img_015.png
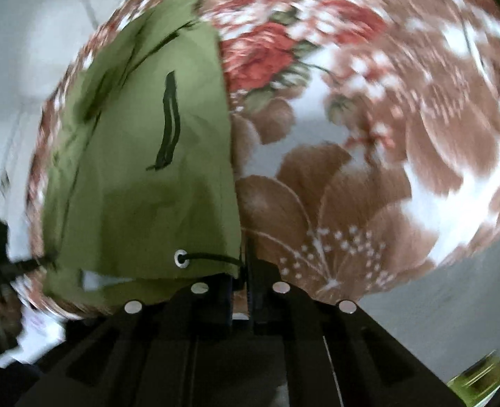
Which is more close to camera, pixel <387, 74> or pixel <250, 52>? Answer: Pixel <387, 74>.
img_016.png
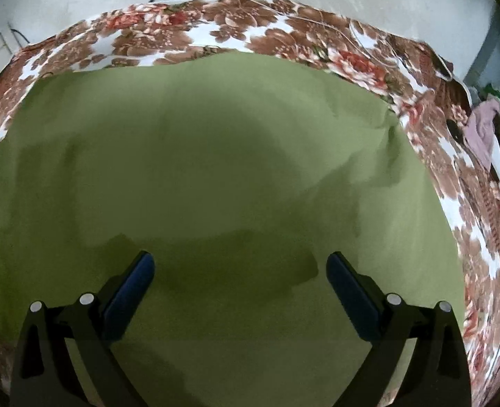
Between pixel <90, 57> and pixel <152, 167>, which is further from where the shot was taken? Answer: Pixel <90, 57>.
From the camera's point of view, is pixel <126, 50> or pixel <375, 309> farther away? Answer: Pixel <126, 50>.
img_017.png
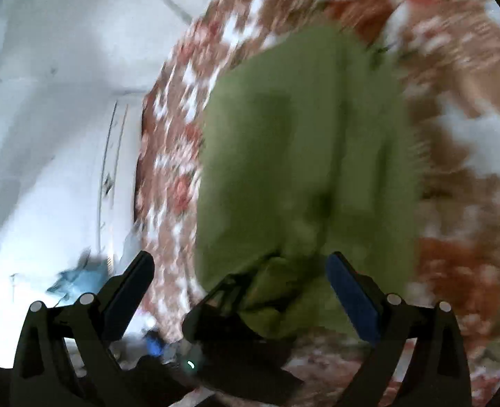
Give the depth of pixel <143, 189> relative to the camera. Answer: 100.0 centimetres.
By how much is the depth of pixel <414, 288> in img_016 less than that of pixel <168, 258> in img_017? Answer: 50.1 centimetres.
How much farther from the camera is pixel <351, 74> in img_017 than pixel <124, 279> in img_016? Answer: 11.9 centimetres.
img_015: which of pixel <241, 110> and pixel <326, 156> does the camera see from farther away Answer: Pixel <241, 110>.
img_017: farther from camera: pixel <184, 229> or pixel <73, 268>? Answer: Pixel <73, 268>.
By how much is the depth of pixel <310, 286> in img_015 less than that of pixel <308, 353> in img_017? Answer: 7.6 centimetres.
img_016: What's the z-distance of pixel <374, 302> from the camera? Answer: 7.0 centimetres.
